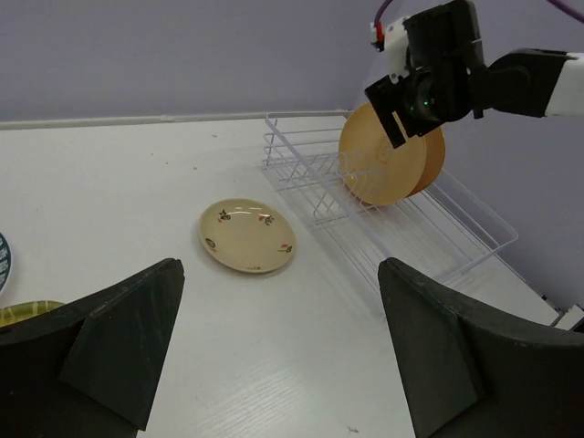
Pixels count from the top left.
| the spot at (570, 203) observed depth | 684 millimetres |
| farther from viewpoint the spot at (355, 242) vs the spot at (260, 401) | the spot at (355, 242) |
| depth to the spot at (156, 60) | 645 millimetres |
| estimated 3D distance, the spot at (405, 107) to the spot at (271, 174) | 296 millimetres |
